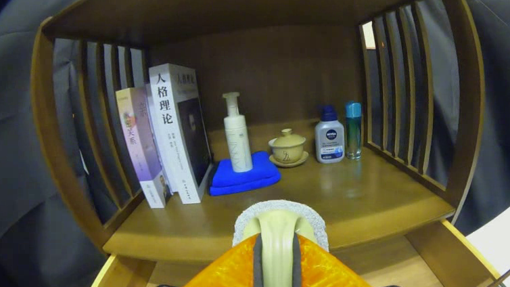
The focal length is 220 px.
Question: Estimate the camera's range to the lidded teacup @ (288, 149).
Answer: Approx. 45.7 centimeters

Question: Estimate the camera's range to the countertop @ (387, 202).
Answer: Approx. 31.1 centimeters

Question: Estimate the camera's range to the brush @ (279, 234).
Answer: Approx. 12.9 centimeters

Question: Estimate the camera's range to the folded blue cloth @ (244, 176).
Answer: Approx. 40.4 centimeters

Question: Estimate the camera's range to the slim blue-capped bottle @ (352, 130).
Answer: Approx. 47.5 centimeters

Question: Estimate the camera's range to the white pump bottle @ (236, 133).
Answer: Approx. 42.9 centimeters

